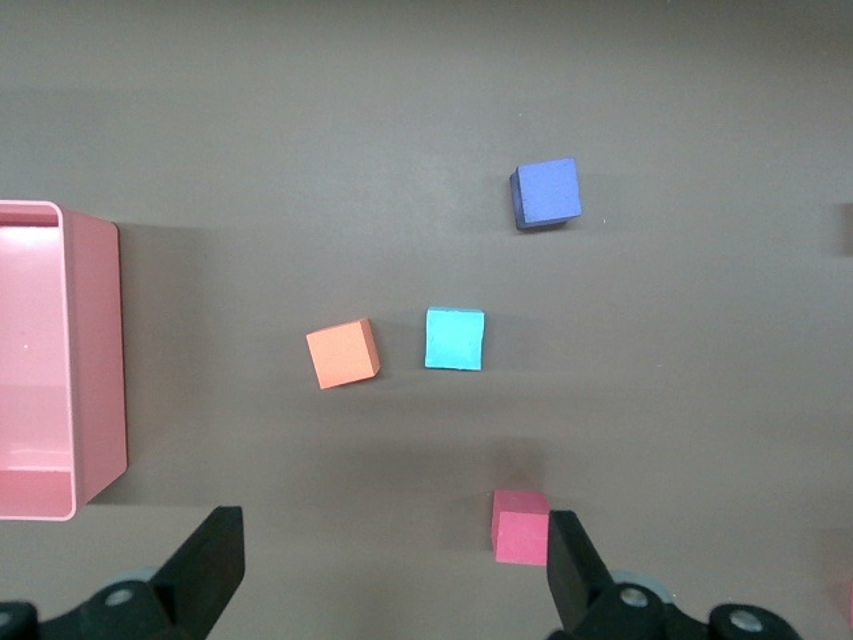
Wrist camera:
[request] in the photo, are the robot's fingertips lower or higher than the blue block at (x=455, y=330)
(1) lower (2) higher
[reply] (1)
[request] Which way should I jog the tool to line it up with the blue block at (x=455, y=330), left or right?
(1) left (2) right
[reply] (2)
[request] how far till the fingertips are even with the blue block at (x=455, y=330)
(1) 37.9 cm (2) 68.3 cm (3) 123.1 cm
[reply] (1)
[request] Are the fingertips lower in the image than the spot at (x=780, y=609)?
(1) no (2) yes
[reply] (1)
